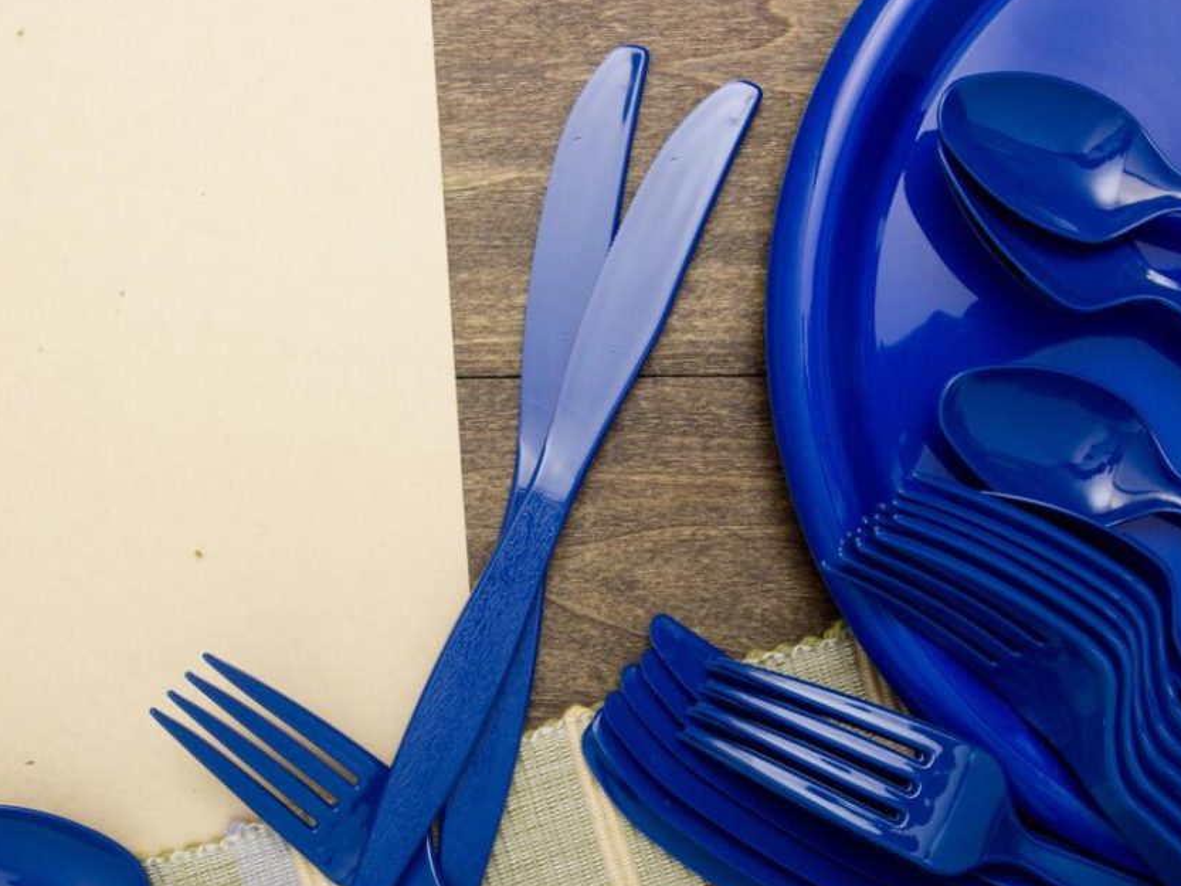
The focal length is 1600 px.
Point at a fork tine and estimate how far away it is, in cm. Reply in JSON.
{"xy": [834, 712], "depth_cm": 31.2}
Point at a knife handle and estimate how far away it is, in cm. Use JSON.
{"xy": [458, 698], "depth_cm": 33.7}
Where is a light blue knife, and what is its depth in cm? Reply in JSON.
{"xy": [539, 391], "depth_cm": 34.2}
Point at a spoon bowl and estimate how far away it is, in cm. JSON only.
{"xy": [1064, 156], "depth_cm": 32.0}
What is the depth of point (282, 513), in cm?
35.2
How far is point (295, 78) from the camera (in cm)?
35.5
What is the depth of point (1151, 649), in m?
0.312
